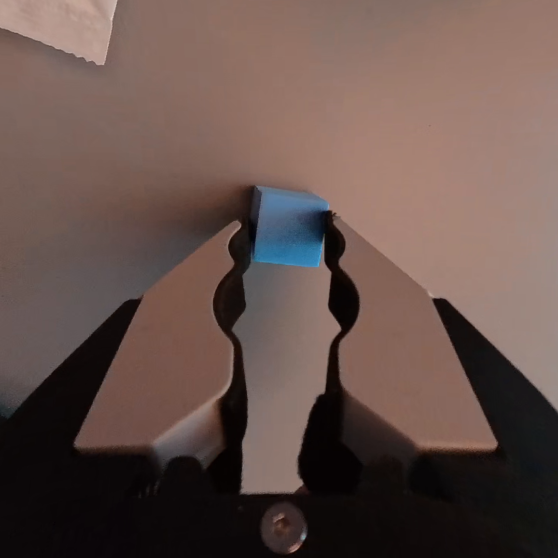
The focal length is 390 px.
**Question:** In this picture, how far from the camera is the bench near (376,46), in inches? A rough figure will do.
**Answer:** 6 in.

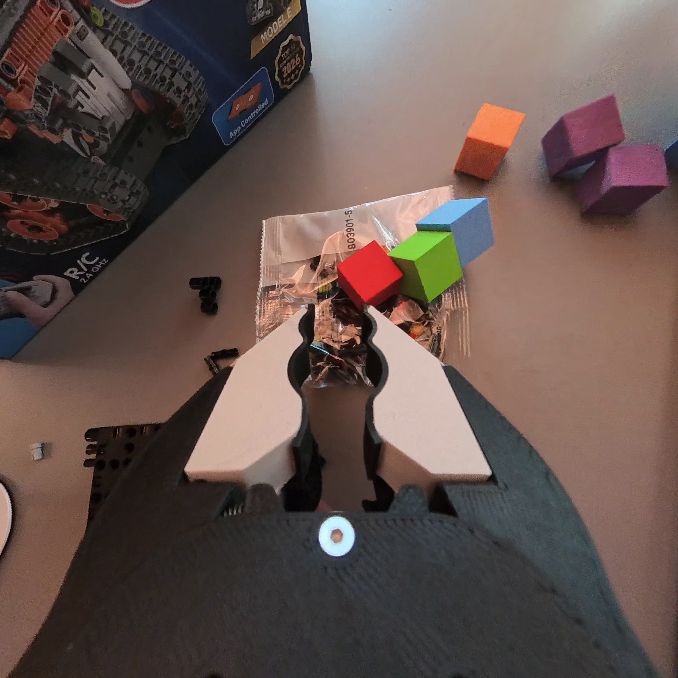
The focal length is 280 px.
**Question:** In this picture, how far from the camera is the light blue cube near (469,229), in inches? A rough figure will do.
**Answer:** 6 in.

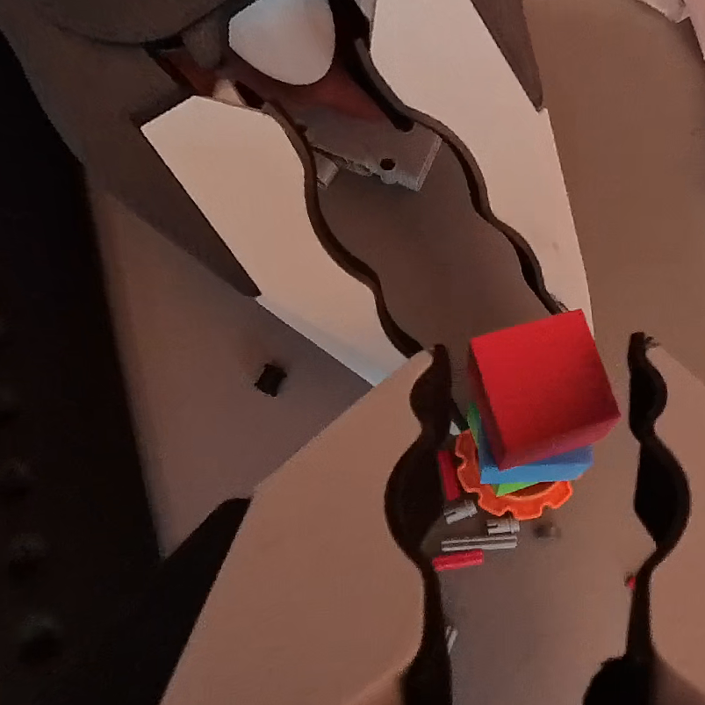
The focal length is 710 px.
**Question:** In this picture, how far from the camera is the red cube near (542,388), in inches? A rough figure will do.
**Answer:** 5 in.

